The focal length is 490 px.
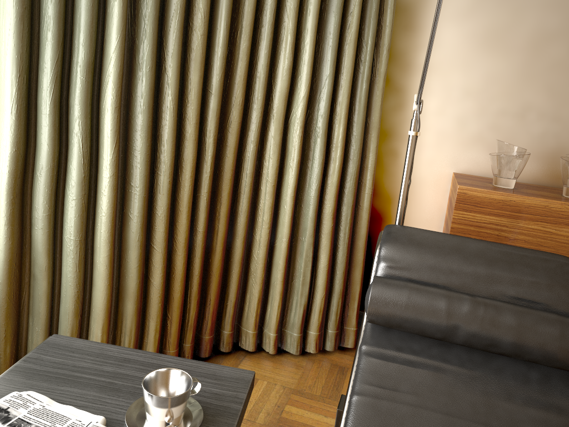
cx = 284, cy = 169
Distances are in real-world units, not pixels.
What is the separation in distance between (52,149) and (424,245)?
1211 millimetres

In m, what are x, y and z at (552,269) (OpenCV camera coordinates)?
(0.76, 0.28, 1.39)

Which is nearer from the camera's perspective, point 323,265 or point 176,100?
point 176,100

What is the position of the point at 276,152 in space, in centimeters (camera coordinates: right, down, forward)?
(-3, -7, 205)

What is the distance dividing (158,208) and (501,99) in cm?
161

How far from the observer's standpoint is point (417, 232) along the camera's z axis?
1537 millimetres

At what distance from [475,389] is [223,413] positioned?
2.14 ft

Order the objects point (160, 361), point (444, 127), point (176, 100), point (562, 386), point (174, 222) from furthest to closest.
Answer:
point (444, 127), point (174, 222), point (176, 100), point (562, 386), point (160, 361)

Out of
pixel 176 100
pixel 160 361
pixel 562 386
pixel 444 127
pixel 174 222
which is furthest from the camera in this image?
pixel 444 127

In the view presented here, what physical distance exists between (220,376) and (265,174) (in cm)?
104

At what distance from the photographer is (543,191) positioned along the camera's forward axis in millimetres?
2059

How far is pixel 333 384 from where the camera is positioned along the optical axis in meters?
2.06

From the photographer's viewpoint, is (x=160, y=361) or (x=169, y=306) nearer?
(x=160, y=361)

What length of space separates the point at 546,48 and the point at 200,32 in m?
1.54

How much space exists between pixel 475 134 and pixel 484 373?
51.6 inches

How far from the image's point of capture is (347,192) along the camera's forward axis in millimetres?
2203

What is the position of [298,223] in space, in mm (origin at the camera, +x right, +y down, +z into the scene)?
(63, 241, 2174)

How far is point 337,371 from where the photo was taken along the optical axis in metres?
2.16

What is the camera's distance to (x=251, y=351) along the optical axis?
220cm

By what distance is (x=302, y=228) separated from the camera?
2.17 meters

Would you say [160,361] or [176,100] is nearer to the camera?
[160,361]

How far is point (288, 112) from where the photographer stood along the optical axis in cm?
208

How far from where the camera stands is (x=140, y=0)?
164 centimetres
